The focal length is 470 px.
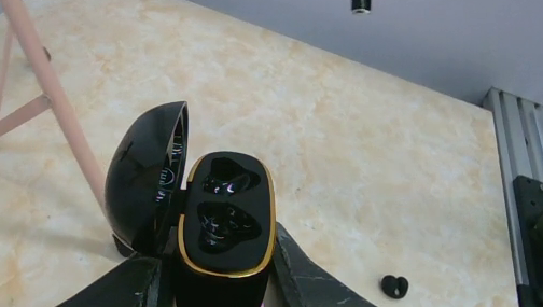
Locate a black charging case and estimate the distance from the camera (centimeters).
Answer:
[222,227], 10.8 centimeters

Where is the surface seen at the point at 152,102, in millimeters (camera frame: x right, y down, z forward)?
(-147, -62, 562)

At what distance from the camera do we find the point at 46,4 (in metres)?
0.652

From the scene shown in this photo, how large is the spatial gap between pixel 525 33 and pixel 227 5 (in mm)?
467

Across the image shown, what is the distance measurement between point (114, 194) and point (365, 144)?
1.786ft

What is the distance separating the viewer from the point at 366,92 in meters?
0.705

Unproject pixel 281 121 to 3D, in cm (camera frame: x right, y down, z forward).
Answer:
(1.1, -4.1, 60.4)

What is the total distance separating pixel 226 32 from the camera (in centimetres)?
72.0

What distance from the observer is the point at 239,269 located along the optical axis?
97 millimetres

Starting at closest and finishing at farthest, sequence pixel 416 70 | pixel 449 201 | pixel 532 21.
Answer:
pixel 449 201 < pixel 532 21 < pixel 416 70

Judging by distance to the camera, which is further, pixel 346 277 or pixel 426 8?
pixel 426 8

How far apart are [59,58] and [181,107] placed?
52.6cm

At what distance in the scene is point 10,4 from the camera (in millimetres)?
288

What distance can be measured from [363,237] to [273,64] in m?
0.308

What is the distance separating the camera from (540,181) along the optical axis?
65.7 cm

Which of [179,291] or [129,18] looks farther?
[129,18]

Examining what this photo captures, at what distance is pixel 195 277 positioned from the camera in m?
0.096

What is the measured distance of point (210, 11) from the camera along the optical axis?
0.755m
